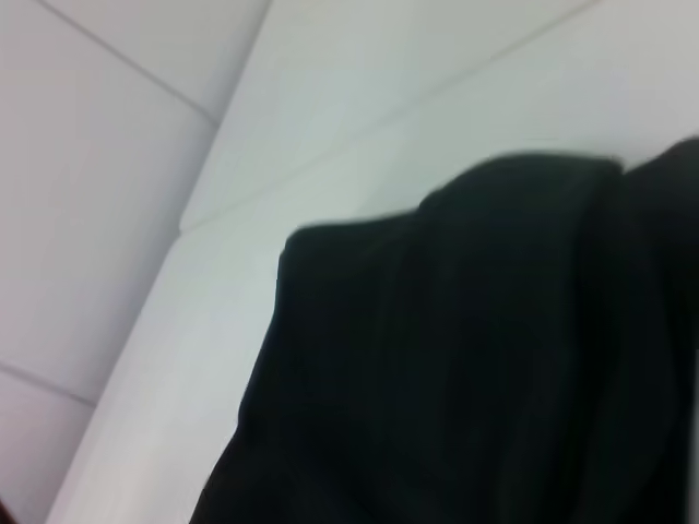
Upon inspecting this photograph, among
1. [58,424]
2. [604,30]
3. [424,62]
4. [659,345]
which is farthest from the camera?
[58,424]

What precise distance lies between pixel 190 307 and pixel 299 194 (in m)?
0.17

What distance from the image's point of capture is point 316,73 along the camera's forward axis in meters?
0.67

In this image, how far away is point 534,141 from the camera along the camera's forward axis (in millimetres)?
340

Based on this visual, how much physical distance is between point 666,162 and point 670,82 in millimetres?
53

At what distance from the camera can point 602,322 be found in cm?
24.2

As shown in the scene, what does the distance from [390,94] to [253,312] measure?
0.651ft

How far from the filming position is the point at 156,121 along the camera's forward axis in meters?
0.86

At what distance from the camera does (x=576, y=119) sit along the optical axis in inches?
12.75

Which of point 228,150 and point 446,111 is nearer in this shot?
point 446,111

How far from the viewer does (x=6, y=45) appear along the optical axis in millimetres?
755

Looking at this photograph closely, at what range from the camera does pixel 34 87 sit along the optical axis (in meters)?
0.77

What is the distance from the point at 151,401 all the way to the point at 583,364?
1.501 feet

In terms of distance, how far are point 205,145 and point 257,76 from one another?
12.2 cm

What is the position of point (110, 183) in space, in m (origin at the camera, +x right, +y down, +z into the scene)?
(-0.302, -0.099, 0.820)

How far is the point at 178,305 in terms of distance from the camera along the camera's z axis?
67.1 centimetres

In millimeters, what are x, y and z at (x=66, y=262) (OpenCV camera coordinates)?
(-340, -2, 784)

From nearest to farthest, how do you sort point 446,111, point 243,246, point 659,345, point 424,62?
point 659,345 < point 446,111 < point 424,62 < point 243,246

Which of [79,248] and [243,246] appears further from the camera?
[79,248]

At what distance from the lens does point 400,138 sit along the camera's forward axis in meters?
0.46

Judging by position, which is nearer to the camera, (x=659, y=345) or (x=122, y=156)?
(x=659, y=345)

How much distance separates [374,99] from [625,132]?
0.26 meters

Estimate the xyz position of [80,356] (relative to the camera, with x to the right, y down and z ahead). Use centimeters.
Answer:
(-32.5, 10.9, 78.7)
